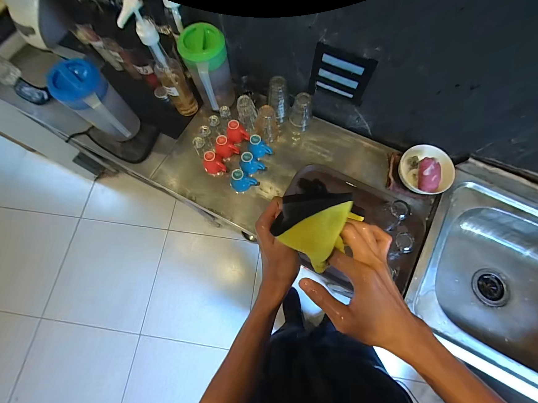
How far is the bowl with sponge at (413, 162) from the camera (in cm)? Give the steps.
Endpoints: (397, 169), (455, 169)
Physical size ≈ 16.4 cm
Apparent size = 455 - 397 = 58 px
Focal length ≈ 230 px
Depth = focal length · physical size / apparent size = 230 · 16.4 / 58 = 65.0 cm
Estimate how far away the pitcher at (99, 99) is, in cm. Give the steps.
Endpoints: (52, 66), (140, 127)
Physical size ≈ 31.4 cm
Apparent size = √((140 - 52)² + (127 - 66)²) = 107 px
Depth = focal length · physical size / apparent size = 230 · 31.4 / 107 = 67.5 cm
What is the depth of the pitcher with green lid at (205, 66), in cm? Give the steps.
Endpoints: (190, 24), (231, 106)
Physical size ≈ 28.0 cm
Apparent size = √((231 - 190)² + (106 - 24)²) = 92 px
Depth = focal length · physical size / apparent size = 230 · 28.0 / 92 = 70.0 cm
